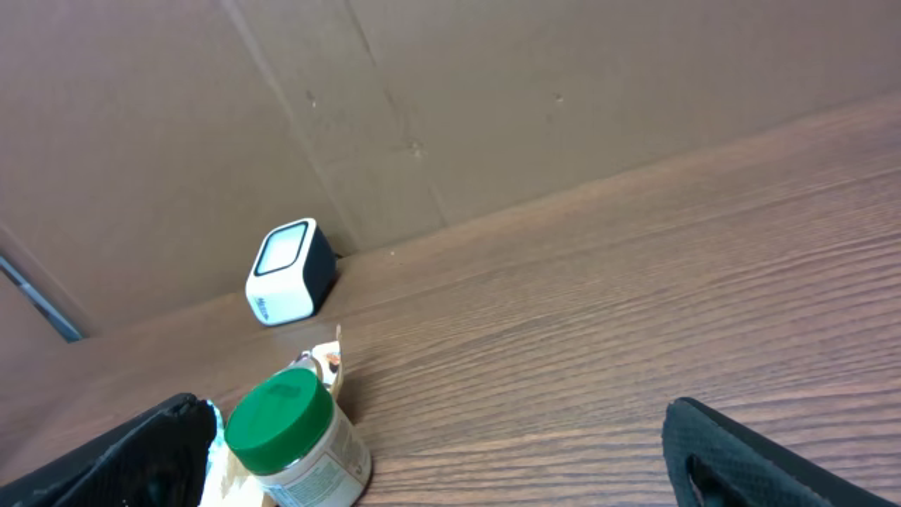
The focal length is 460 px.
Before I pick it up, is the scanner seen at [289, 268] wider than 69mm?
yes
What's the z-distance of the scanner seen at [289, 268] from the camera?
569mm
